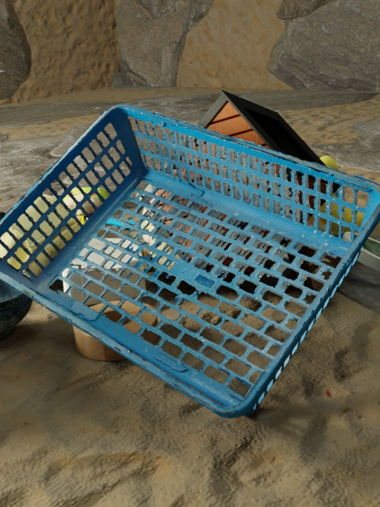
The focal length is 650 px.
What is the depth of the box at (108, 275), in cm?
84.6
